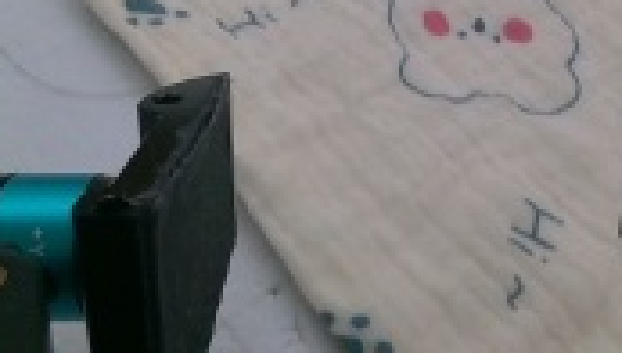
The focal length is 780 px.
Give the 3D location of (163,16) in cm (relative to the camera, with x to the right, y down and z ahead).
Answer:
(-3.7, -4.1, 19.6)

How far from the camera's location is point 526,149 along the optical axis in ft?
0.594

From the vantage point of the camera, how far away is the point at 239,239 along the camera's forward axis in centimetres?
16.0

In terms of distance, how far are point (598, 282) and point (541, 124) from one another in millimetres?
43

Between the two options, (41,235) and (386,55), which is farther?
(386,55)

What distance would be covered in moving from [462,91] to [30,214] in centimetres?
13.1

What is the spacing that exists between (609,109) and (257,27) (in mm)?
92

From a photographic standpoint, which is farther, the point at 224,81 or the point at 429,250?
the point at 429,250

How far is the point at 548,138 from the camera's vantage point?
184mm

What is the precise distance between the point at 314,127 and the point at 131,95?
4.3cm

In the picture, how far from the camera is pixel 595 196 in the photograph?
0.175m

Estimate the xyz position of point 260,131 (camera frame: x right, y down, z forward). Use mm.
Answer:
(-11, -10, 177)

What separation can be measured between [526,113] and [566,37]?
1.30 inches

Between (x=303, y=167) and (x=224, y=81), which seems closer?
(x=224, y=81)

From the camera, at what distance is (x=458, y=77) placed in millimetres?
194

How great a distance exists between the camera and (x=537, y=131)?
185 mm

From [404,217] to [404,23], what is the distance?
6.1cm

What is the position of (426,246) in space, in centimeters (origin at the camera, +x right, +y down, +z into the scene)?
(2.4, 1.4, 16.3)

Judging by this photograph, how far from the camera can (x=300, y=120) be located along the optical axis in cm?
18.0

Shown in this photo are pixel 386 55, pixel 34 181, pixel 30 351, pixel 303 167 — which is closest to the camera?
pixel 30 351

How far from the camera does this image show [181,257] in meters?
0.080

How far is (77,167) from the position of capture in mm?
167

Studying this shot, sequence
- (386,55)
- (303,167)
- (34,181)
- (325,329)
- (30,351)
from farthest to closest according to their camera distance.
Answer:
(386,55)
(303,167)
(325,329)
(34,181)
(30,351)
